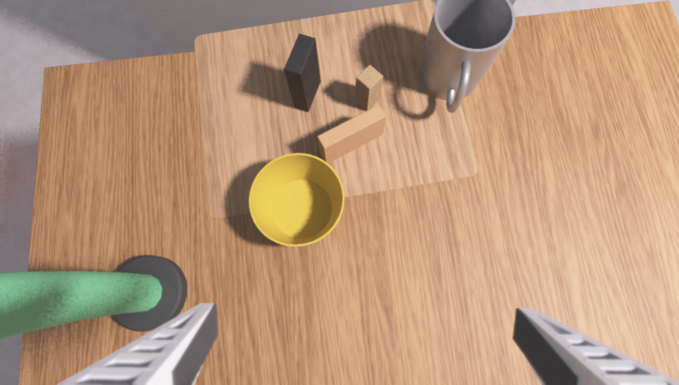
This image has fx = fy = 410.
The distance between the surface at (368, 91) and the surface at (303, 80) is 8 cm.
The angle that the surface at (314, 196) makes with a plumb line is 90 degrees.
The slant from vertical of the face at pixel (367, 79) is 89 degrees.
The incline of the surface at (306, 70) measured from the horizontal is 89 degrees.
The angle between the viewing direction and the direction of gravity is 14 degrees.
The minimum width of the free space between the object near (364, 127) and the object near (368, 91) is 2 cm.
